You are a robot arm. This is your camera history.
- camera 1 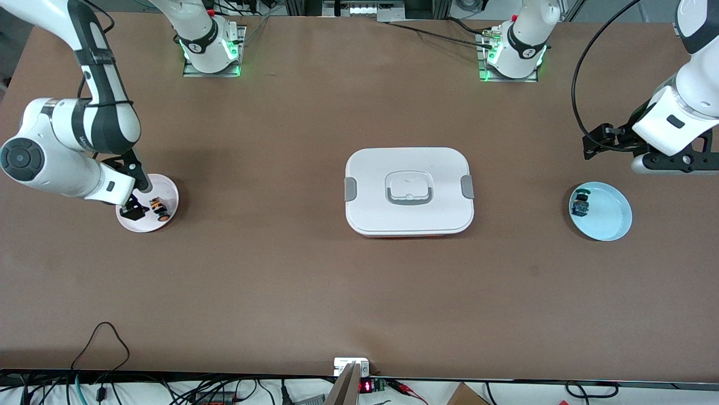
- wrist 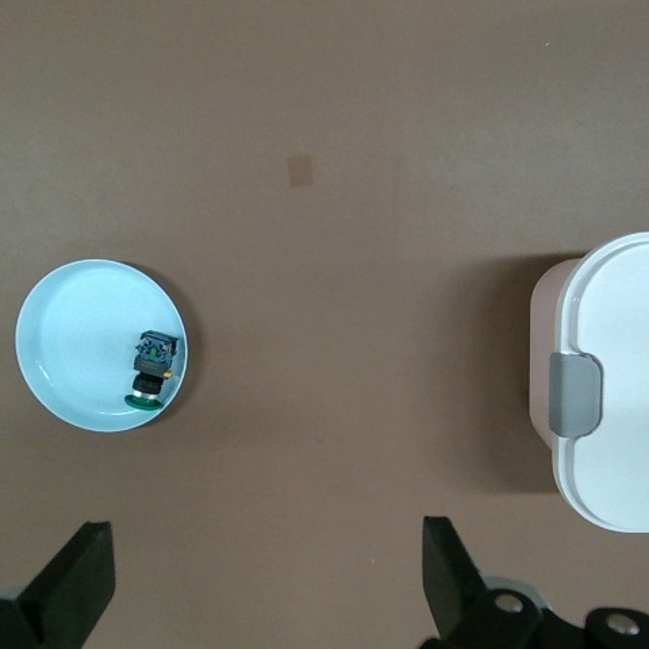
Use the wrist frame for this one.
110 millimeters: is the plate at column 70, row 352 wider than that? yes
